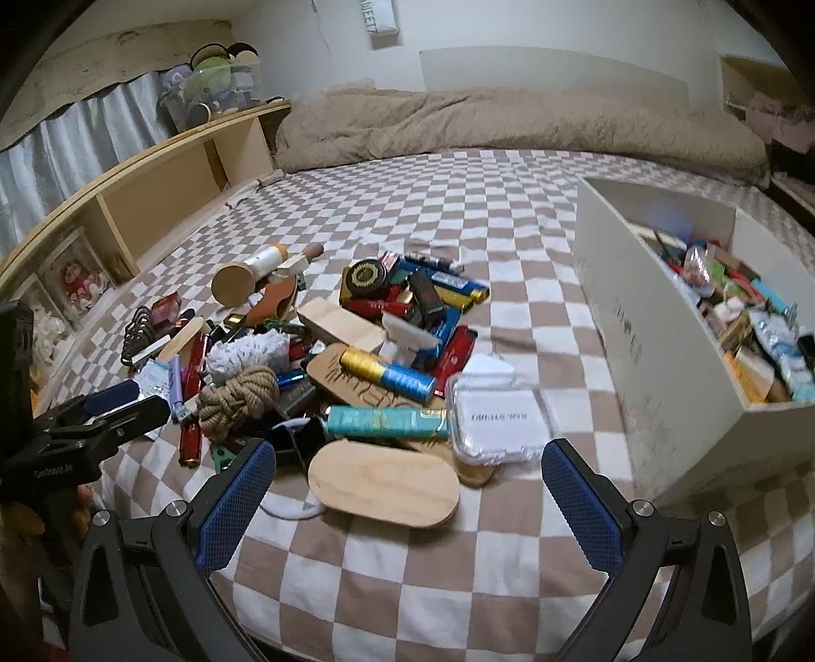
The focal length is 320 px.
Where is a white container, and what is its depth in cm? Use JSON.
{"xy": [657, 367], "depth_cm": 14.4}
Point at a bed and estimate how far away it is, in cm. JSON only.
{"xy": [459, 214], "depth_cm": 48.9}
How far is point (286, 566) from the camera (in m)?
0.156
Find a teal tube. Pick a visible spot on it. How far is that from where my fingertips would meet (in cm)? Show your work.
Where the fingertips would meet: pixel (412, 437), depth ≈ 12.9 cm
Teal tube: pixel (386, 421), depth ≈ 20.5 cm
Ahead = object depth − fingertip depth = 20.5 − 12.9 = 7.6 cm
Right of the fingertips ≈ -1.7 cm
Down from the fingertips ≈ 1.1 cm
Distance = √(ahead² + right² + down²) = √(7.6² + (-1.7)² + 1.1²) = 7.9 cm
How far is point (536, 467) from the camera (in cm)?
18.2
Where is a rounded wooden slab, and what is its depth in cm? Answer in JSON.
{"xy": [383, 490], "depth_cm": 16.5}
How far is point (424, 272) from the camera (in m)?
0.353
